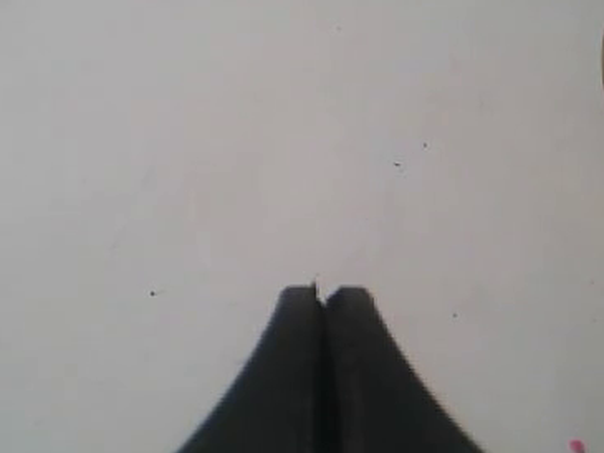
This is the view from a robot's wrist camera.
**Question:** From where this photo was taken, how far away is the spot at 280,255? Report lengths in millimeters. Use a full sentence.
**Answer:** The distance between the lens and the spot at 280,255 is 297 mm.

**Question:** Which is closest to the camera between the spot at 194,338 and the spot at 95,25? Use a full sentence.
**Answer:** Comparing the spot at 194,338 with the spot at 95,25, the nearer to the camera is the spot at 194,338.

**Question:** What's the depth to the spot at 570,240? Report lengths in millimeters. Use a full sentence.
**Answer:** From the lens, the spot at 570,240 is about 281 mm away.

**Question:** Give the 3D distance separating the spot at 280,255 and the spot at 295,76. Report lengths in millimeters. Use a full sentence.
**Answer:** The Euclidean distance from the spot at 280,255 to the spot at 295,76 measures 104 mm.

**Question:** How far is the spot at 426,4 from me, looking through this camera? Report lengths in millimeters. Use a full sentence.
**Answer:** In camera coordinates, the spot at 426,4 has a depth of 388 mm.

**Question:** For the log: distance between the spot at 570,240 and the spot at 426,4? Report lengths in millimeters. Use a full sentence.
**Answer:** The actual distance between the spot at 570,240 and the spot at 426,4 is close to 158 mm.

